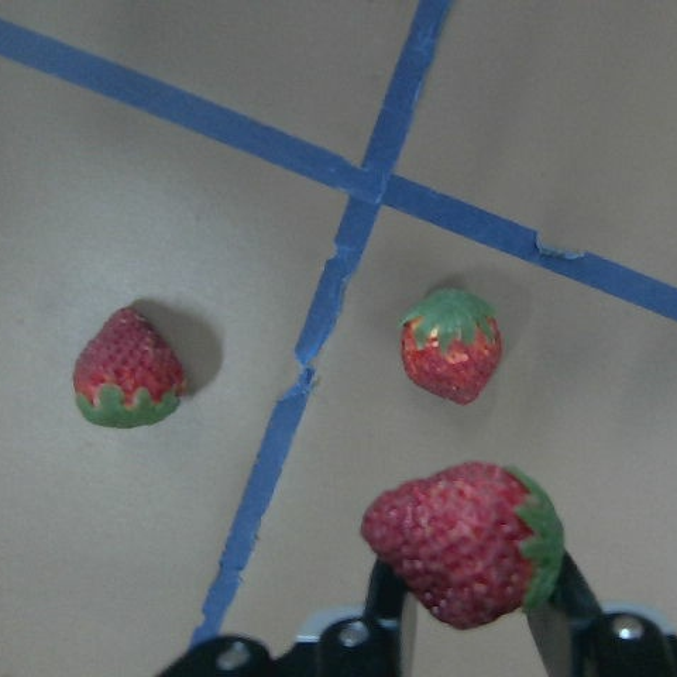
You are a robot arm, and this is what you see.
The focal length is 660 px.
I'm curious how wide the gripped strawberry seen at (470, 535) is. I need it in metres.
0.034
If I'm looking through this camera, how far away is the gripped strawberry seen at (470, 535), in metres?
0.121
